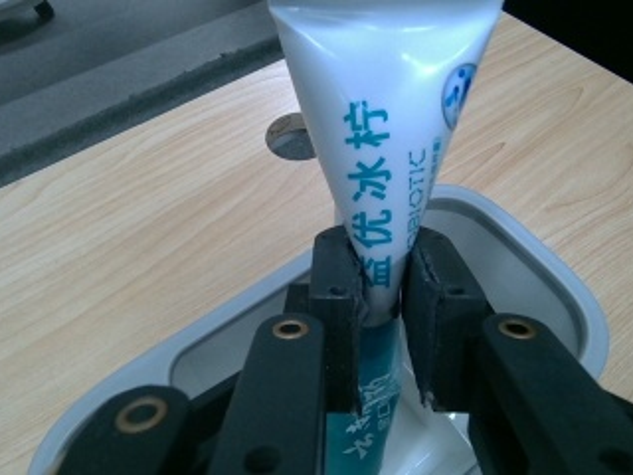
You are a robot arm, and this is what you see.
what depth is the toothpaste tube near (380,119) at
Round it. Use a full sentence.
The camera is separated from the toothpaste tube near (380,119) by 3 in.
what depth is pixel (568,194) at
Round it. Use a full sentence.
The camera is separated from pixel (568,194) by 11 in.
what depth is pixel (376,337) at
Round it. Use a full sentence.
The camera is separated from pixel (376,337) by 4 in.
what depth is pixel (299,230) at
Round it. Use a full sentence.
The camera is separated from pixel (299,230) by 11 in.
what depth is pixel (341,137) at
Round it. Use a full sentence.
The camera is separated from pixel (341,137) by 3 in.
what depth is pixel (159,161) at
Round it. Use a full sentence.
The camera is separated from pixel (159,161) by 12 in.
